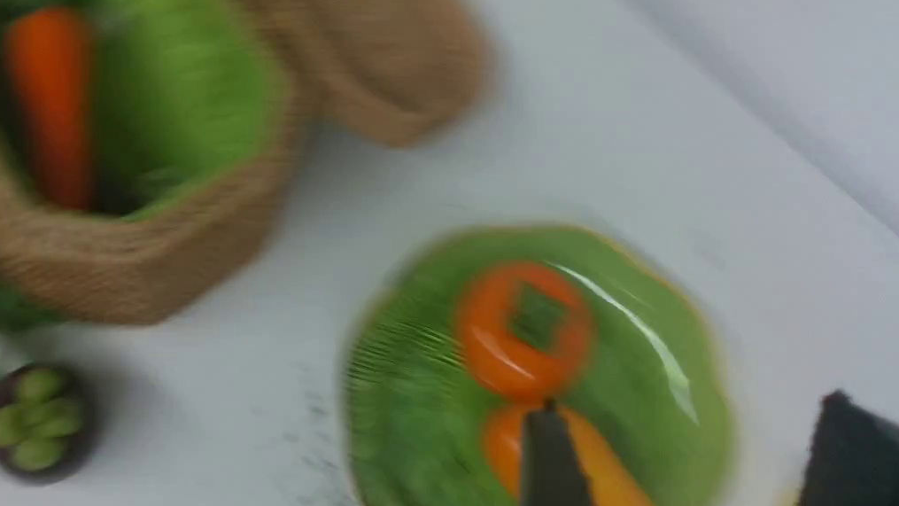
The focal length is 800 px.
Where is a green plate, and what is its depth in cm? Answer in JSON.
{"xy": [647, 393], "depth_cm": 52.3}
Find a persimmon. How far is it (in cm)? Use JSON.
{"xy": [524, 320], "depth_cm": 48.9}
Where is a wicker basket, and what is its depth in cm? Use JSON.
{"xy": [111, 269], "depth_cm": 39.4}
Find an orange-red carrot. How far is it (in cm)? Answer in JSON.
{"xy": [48, 35], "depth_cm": 44.5}
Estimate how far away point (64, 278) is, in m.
0.413
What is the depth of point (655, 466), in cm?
50.9
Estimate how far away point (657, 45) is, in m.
0.620
